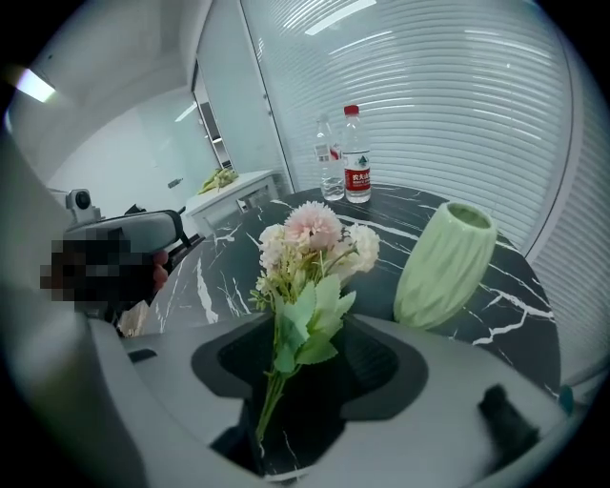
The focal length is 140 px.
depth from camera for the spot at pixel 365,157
around 11 inches
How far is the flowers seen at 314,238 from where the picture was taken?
around 6 inches
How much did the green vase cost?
The photo doesn't show what the vase cost, so I can't tell.
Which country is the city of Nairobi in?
Nairobi is in Kenya.
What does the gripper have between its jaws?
It has a bouquet of pink and white flowers with green leaves between its jaws.
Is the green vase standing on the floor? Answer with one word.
No
